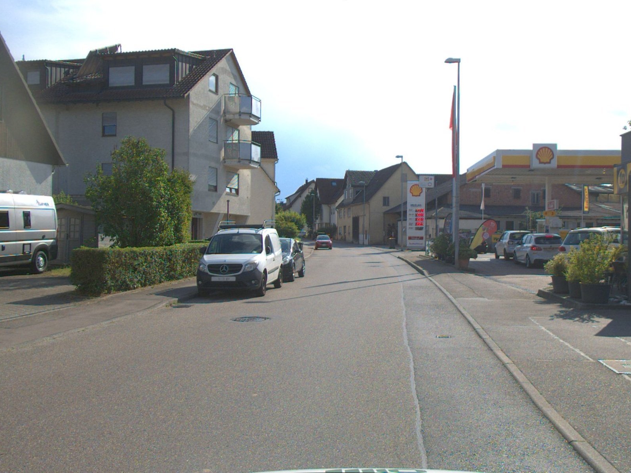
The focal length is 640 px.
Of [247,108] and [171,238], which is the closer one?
[171,238]

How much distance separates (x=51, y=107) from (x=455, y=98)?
23.6 m

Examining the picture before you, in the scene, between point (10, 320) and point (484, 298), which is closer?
point (10, 320)

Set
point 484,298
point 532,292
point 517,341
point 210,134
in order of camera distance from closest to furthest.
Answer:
point 517,341
point 484,298
point 532,292
point 210,134

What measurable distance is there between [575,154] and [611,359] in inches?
1025

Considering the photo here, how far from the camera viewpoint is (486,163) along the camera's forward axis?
111ft

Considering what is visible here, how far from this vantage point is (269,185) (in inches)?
2171

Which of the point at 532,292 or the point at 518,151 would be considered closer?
the point at 532,292

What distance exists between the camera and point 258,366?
759 cm

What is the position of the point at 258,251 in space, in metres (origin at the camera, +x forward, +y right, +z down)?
(18.56, -1.65, 0.42)

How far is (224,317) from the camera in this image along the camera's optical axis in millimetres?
12388

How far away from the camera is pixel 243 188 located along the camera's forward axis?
42918 mm

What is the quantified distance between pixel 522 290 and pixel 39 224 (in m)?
15.4

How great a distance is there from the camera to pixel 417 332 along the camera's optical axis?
34.7 feet

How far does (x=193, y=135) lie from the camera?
36.0 meters

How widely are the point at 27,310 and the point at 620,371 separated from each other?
1084 cm

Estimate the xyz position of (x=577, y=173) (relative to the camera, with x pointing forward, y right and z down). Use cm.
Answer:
(3439, 1442, -332)

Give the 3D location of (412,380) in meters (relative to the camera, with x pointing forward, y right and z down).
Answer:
(6.77, 1.04, 1.47)

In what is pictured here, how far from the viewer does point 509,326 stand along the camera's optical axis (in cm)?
1067

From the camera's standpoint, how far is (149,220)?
21.0 meters

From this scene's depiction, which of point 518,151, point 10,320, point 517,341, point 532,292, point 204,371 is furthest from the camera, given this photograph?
point 518,151

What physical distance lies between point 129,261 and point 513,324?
980 centimetres

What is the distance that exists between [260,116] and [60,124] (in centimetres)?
1193
